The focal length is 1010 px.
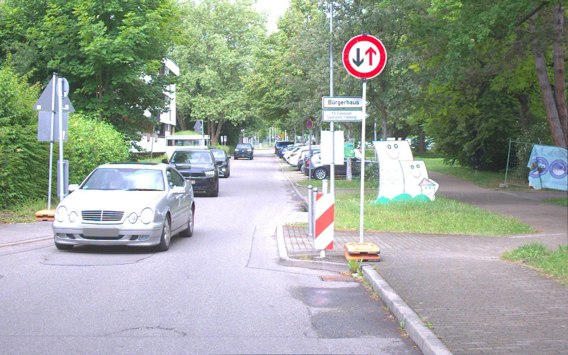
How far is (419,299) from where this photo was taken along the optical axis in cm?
992

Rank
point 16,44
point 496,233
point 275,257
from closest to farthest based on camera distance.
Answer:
point 275,257 → point 496,233 → point 16,44

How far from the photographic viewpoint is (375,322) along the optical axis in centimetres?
932

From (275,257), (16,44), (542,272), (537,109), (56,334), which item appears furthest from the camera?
(537,109)

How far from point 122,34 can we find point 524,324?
29.2 m

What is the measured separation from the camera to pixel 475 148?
51047 millimetres

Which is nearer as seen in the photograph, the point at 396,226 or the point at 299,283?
the point at 299,283

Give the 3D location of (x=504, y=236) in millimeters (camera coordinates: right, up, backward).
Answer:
(4380, -1230, -19956)

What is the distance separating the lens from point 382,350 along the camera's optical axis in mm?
7994

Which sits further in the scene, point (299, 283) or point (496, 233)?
point (496, 233)

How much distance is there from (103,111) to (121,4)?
393cm

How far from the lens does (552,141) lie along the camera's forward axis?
42611 millimetres

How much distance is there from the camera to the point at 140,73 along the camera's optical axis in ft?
116

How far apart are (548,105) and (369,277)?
34.8m

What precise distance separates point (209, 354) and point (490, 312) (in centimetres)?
270

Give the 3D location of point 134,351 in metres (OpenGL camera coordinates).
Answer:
(-1.13, -1.35, -7.77)

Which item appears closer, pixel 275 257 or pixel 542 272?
pixel 542 272

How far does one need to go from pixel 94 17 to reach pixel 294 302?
85.7 feet

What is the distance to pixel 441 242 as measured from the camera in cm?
1777

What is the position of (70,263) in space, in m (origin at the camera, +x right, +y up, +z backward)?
(-2.89, -1.21, -13.85)

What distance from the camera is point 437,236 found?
19.4m

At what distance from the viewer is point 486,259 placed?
14.4 metres

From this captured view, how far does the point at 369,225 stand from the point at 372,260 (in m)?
7.45
